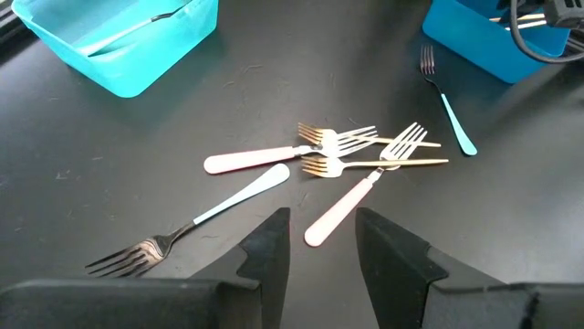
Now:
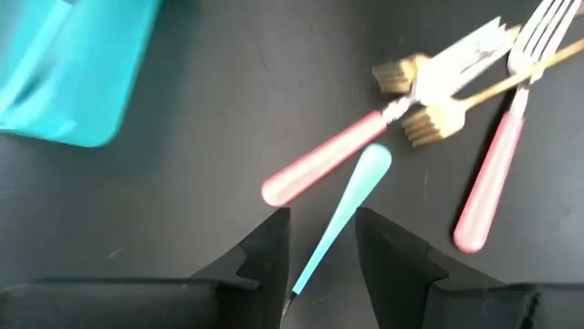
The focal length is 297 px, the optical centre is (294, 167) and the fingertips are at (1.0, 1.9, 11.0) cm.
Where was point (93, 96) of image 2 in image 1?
[140, 68]
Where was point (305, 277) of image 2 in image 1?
[206, 215]
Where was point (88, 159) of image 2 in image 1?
[114, 102]
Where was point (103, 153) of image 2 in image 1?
[125, 103]
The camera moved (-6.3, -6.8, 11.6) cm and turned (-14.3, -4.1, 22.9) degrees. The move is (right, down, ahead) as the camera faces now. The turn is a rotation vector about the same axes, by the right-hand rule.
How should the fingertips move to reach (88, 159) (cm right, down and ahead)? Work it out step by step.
Same point in image 1: (114, 102)
Lens distortion: small
With the camera's turn undone = (114, 102) rotated by (14.3, 4.1, -22.9) degrees = (107, 100)
Parallax in y = 100 − 159 = -59 px
Pixels from centre = 100 − 167 = -67 px
Depth = (focal length × move down − pixels from centre × move ahead) / parallax = (297 × (-6.8) − (-67) × 11.6) / (-59) = (-2019.6 − (-777.2)) / (-59) = -1242.4 / (-59) = 21.1 cm
Right of the camera ≈ -14.9 cm
Down from the camera ≈ -0.6 cm
From the fingertips = (right, down, depth) − fingertips = (-14.9, -0.6, 21.1) − (1.0, 1.9, 11.0) = (-15.9, -2.5, 10.1) cm
Is that point where the fingertips would close? no
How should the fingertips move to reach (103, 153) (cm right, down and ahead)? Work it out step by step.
Same point in image 1: (125, 103)
Lens distortion: small
With the camera's turn undone = (125, 103) rotated by (14.3, 4.1, -22.9) degrees = (117, 97)
Parallax in y = 97 − 153 = -56 px
Pixels from centre = 97 − 167 = -70 px
Depth = (focal length × move down − pixels from centre × move ahead) / parallax = (297 × (-6.8) − (-70) × 11.6) / (-56) = (-2019.6 − (-812)) / (-56) = -1207.6 / (-56) = 21.6 cm
Right of the camera ≈ -14.1 cm
Down from the camera ≈ -1.0 cm
From the fingertips = (right, down, depth) − fingertips = (-14.1, -1.0, 21.6) − (1.0, 1.9, 11.0) = (-15.1, -2.9, 10.6) cm
Is that point where the fingertips would close? no
